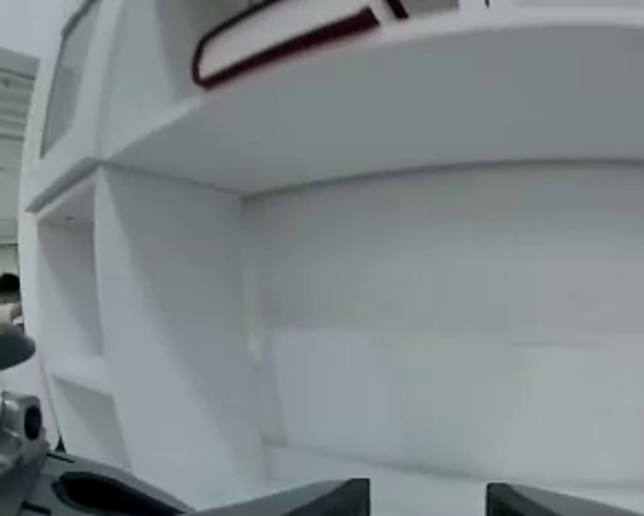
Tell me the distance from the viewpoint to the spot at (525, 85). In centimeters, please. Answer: 21.5
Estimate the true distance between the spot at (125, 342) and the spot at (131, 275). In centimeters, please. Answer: 7.8
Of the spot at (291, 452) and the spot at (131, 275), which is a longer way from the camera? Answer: spot at (291, 452)
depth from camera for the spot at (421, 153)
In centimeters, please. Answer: 39.1
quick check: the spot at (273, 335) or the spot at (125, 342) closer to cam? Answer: spot at (125, 342)
